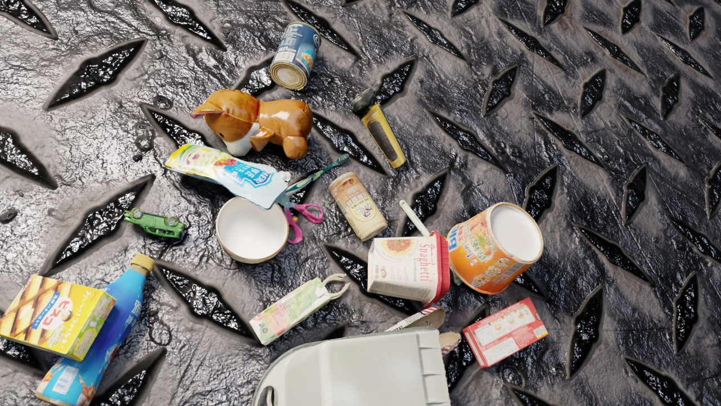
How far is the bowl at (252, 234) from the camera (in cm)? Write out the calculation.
Edges: (215, 228), (289, 228)
Actual span parallel to the image plane ~ 11.9 cm
Apparent span = 289 - 215 = 74 px
Focal length ~ 520 px
Depth = focal length * actual span / apparent span = 520 * 11.9 / 74 = 83.6 cm
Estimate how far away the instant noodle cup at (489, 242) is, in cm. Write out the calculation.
Edges: (451, 271), (537, 225)
Actual span parallel to the image plane ~ 17.8 cm
Apparent span = sqrt((537 - 451)**2 + (271 - 225)**2) = 98 px
Depth = focal length * actual span / apparent span = 520 * 17.8 / 98 = 94.4 cm
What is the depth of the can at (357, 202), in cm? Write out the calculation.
Edges: (339, 176), (376, 235)
Actual span parallel to the image plane ~ 12.4 cm
Apparent span = sqrt((376 - 339)**2 + (235 - 176)**2) = 70 px
Depth = focal length * actual span / apparent span = 520 * 12.4 / 70 = 92.1 cm
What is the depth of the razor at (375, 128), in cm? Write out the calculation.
Edges: (361, 92), (396, 168)
Actual span parallel to the image plane ~ 16.3 cm
Apparent span = sqrt((396 - 361)**2 + (168 - 92)**2) = 84 px
Depth = focal length * actual span / apparent span = 520 * 16.3 / 84 = 100.9 cm
